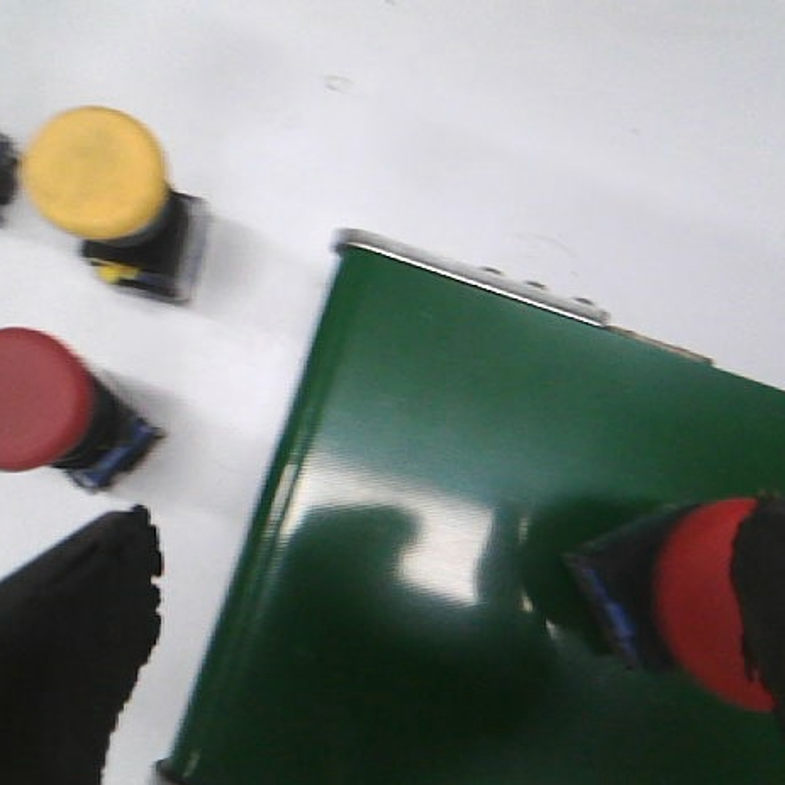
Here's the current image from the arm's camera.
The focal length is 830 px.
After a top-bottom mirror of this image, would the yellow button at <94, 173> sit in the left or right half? Left
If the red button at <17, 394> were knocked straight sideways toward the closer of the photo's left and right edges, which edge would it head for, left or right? Left
